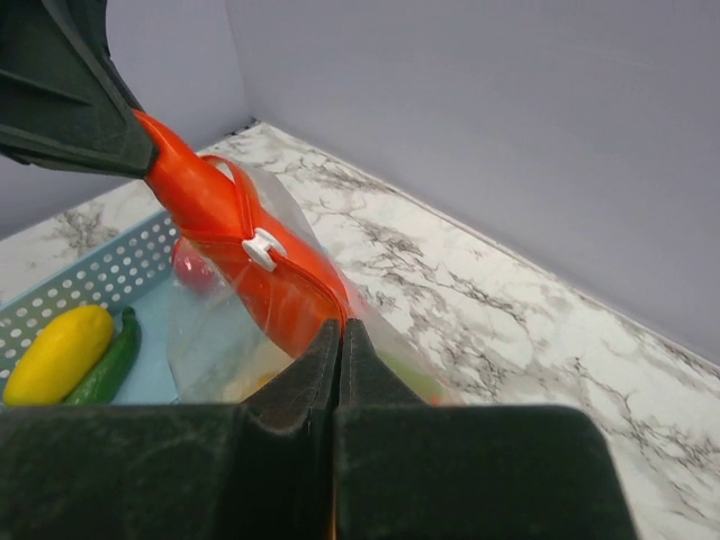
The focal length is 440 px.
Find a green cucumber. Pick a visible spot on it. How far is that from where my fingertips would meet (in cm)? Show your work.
Where the fingertips would meet: at (344, 330), depth ≈ 14.9 cm
Green cucumber: at (101, 383), depth ≈ 40.7 cm
Forward = object depth − fingertip depth = 40.7 − 14.9 = 25.8 cm
Right of the fingertips ≈ -23.7 cm
Down from the fingertips ≈ 8.3 cm
Distance = √(forward² + right² + down²) = √(25.8² + (-23.7)² + 8.3²) = 36.0 cm
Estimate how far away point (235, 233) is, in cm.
17.5
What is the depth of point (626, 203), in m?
0.420
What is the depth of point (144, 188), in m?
0.675
